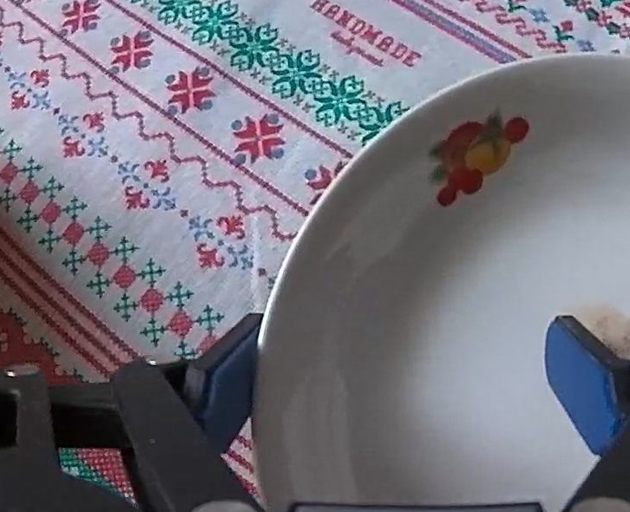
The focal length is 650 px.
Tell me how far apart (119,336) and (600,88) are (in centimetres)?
14.8

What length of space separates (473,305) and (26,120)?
0.502 feet

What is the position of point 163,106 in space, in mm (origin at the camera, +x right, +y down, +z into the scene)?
(-48, -45, 196)

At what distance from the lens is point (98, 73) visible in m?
0.201

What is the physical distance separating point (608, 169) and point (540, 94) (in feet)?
0.103

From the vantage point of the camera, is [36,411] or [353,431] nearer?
[36,411]

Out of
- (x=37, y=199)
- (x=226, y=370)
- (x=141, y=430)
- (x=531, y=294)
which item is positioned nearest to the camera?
(x=141, y=430)

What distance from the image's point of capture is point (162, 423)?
0.283 ft

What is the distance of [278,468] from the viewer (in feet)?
0.433

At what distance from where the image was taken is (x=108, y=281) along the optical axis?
0.183 m

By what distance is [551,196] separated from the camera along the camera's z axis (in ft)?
0.538

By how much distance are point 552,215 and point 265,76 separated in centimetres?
9.6

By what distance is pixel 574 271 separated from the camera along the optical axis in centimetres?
16.7

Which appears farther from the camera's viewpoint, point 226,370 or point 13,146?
point 13,146

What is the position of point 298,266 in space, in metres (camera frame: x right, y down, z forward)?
(-0.004, 0.002, 0.144)

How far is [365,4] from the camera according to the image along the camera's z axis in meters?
0.200

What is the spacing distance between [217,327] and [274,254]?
0.026 metres

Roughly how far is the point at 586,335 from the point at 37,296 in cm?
15.2

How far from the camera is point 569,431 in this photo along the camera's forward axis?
15.7cm

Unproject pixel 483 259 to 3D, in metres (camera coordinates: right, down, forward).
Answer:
(0.044, 0.001, 0.165)

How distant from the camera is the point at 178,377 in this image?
11.0 cm

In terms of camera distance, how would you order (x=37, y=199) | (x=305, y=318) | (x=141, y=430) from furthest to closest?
(x=37, y=199)
(x=305, y=318)
(x=141, y=430)

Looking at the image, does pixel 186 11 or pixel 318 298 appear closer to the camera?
pixel 318 298
